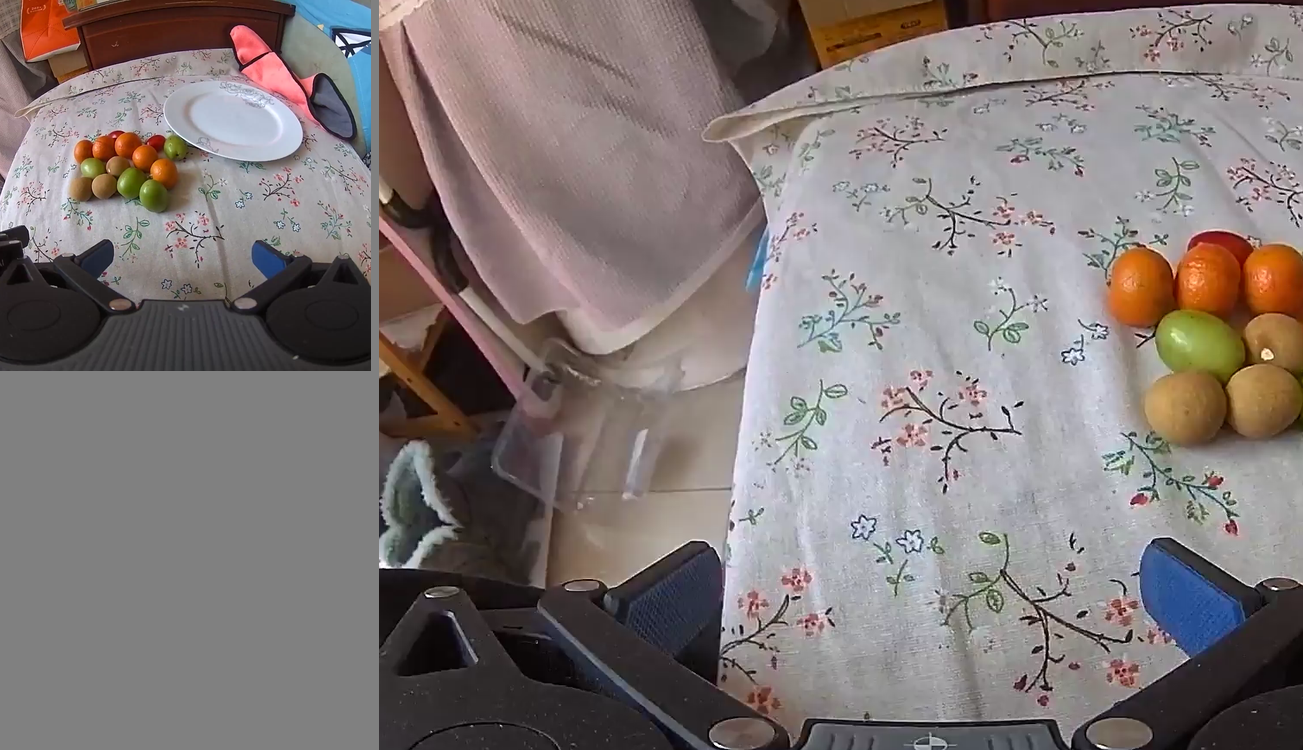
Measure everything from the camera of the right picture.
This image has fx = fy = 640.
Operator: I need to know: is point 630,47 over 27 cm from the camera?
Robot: yes
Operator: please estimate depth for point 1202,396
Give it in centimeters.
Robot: 19.8 cm
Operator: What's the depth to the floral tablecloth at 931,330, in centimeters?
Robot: 27.6 cm
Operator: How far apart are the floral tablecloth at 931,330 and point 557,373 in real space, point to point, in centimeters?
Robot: 61.6 cm
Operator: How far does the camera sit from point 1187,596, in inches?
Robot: 4.1 in
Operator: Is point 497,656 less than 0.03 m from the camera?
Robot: no
